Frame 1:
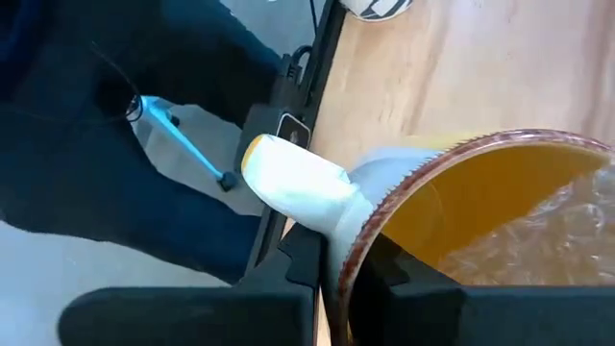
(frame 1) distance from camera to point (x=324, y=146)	21.1 cm
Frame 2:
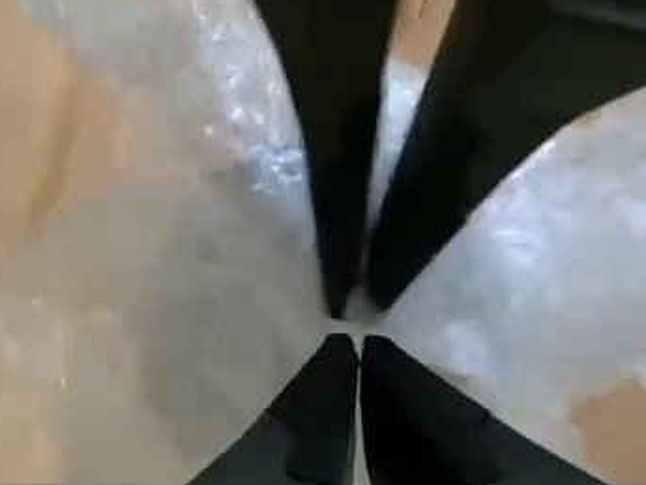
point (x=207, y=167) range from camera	23.2 cm
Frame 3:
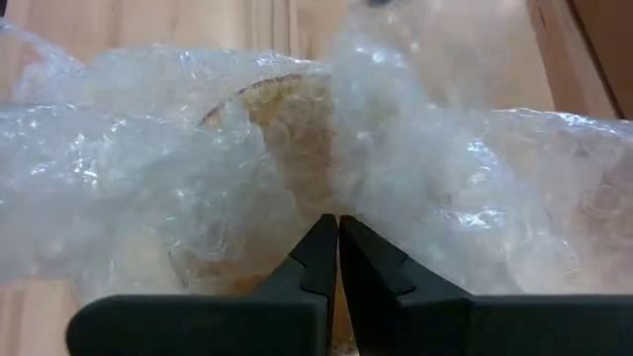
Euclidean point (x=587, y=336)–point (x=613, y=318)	0.3 cm
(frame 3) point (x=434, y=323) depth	4.3 cm
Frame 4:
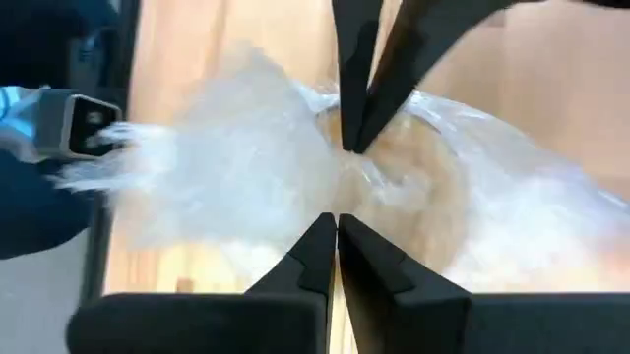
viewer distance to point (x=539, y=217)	20.4 cm
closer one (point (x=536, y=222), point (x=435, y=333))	Point (x=435, y=333)
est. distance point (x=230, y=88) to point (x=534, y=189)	21.8 cm
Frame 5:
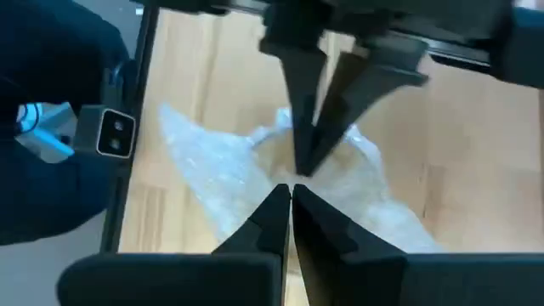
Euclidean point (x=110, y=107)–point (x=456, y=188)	29.6 cm
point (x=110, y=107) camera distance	23.4 cm
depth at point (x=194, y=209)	25.0 cm
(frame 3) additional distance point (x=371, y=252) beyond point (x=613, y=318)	4.0 cm
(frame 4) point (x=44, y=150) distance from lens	19.6 cm
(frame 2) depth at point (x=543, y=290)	20.0 cm
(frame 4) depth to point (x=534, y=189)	20.5 cm
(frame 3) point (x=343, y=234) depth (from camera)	9.2 cm
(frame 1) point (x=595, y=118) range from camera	16.5 cm
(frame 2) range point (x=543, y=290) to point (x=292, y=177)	9.7 cm
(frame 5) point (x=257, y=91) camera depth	25.7 cm
